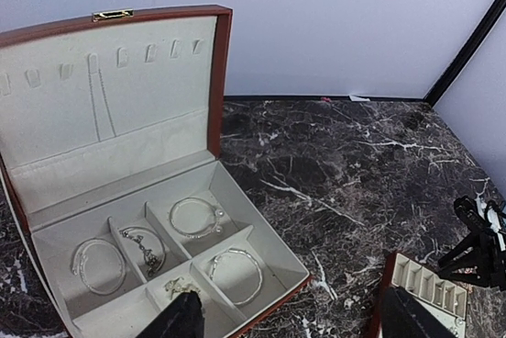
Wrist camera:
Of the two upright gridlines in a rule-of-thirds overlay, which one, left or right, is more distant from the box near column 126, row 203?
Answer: right
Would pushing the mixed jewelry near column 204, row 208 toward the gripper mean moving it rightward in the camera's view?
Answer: yes
